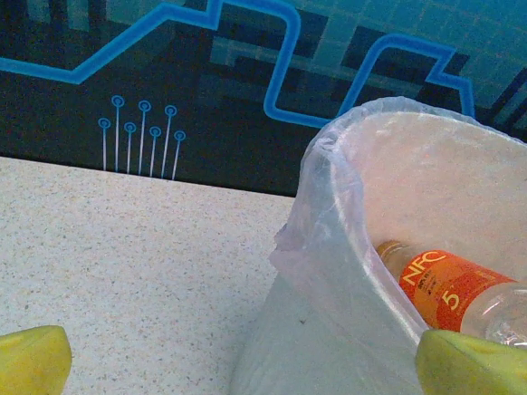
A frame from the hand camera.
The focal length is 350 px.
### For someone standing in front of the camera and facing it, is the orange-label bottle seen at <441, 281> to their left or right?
left

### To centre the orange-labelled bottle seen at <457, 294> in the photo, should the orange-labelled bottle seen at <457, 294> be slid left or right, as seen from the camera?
left

